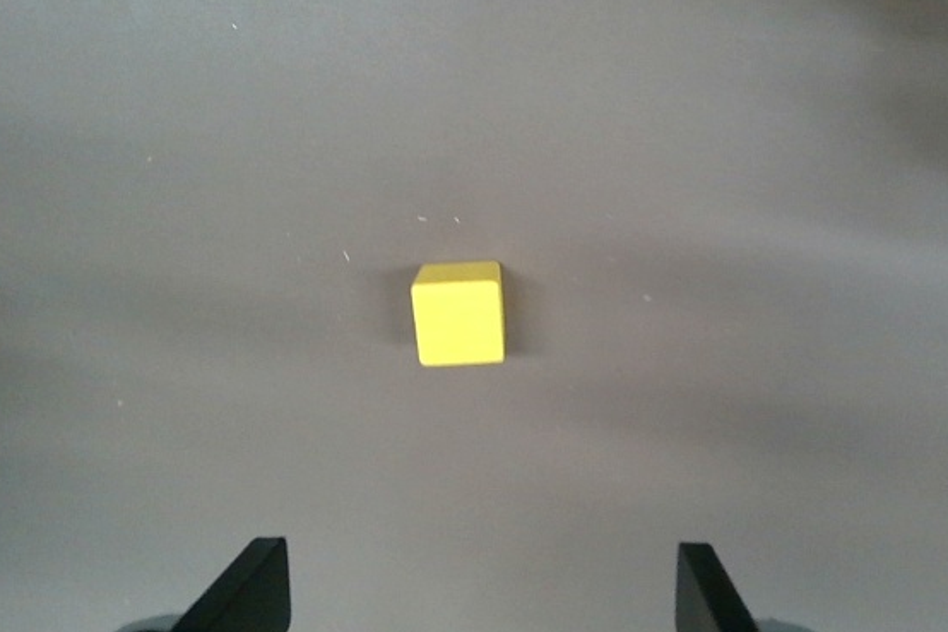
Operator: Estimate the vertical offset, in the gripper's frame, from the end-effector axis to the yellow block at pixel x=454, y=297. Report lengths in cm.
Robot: 4.7 up
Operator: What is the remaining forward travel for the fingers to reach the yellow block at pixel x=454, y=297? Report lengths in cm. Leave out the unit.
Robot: 21.5
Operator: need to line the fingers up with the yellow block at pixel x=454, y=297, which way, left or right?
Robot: left
